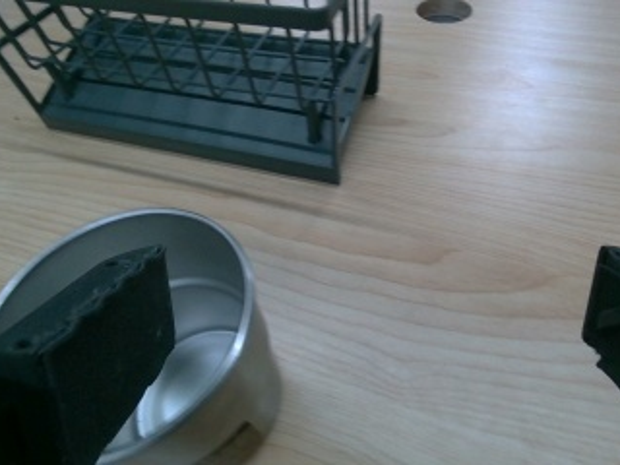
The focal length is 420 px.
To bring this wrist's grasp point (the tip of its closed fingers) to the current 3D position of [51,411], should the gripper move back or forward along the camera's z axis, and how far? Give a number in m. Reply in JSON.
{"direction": "back", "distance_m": 0.052}

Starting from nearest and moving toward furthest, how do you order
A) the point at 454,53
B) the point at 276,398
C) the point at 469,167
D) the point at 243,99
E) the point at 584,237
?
the point at 276,398, the point at 584,237, the point at 469,167, the point at 243,99, the point at 454,53

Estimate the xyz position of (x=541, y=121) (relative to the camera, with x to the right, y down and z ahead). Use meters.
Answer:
(0.154, -0.074, 0.268)

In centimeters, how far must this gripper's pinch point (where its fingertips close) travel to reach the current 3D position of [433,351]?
9.8

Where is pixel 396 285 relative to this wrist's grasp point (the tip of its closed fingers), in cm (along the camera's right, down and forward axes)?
(2.6, 2.1, 9.9)

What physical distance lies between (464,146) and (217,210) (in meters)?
0.159

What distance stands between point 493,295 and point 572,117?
0.153 m

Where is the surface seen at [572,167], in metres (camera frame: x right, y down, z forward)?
(0.158, -0.039, 0.241)

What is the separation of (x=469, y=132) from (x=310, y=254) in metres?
0.137

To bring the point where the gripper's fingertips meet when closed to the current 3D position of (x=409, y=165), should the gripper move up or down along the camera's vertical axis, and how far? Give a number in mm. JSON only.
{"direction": "up", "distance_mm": 48}

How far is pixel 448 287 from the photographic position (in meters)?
0.206

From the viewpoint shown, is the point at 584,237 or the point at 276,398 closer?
the point at 276,398

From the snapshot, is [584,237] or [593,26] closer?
[584,237]

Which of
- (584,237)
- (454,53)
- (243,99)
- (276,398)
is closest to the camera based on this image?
(276,398)

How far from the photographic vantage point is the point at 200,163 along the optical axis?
282 mm

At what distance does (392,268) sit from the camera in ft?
0.712

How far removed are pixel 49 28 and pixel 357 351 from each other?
44.4 centimetres

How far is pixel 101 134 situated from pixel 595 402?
1.085 feet

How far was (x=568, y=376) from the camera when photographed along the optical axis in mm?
173

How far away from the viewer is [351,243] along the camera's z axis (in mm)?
230

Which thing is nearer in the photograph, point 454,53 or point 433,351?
point 433,351

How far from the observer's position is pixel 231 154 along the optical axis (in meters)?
0.270

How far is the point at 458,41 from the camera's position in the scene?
0.336m

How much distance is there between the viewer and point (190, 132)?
0.277m

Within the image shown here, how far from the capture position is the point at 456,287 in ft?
0.674

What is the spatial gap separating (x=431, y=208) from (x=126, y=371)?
0.196 metres

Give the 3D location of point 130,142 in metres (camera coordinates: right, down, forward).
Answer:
(-0.123, -0.062, 0.301)
